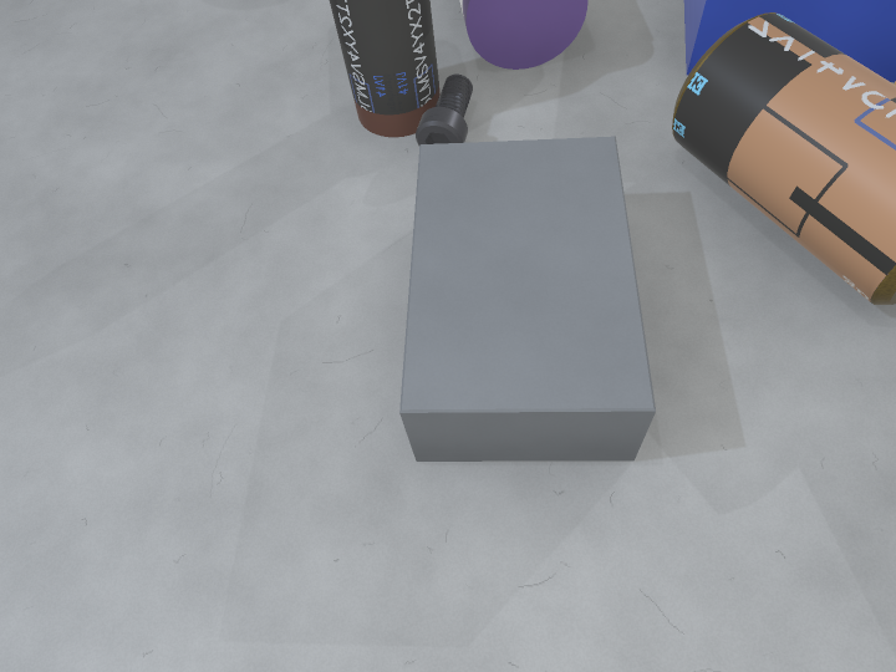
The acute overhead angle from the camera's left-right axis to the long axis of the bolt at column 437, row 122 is 76°.
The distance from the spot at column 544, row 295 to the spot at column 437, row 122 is 5 inches.
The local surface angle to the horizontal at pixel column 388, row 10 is 90°.
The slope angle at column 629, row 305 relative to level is 0°.
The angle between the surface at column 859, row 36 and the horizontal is 90°.
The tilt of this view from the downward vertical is 32°.
